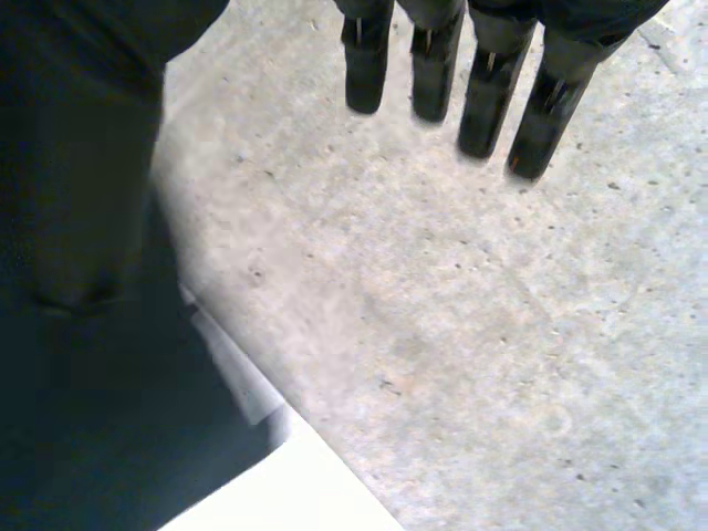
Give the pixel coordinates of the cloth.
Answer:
[101, 444]

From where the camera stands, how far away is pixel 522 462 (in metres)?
0.516

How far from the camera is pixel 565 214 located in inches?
18.82

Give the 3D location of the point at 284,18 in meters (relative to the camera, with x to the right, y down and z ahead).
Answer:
(-0.073, -0.273, 0.484)

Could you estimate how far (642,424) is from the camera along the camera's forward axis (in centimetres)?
49.5

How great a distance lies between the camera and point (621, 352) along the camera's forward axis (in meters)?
0.489

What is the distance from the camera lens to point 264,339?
0.531 meters

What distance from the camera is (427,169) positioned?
0.488 m

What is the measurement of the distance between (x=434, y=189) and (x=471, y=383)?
0.754 ft

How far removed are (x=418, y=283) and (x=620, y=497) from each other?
34.7cm

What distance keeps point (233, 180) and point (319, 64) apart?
0.537 feet

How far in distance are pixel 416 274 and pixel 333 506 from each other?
262 mm

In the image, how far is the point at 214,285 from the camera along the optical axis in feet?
1.736

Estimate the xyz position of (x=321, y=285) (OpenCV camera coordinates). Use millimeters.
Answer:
(-34, 28, 516)

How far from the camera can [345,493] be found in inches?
19.23
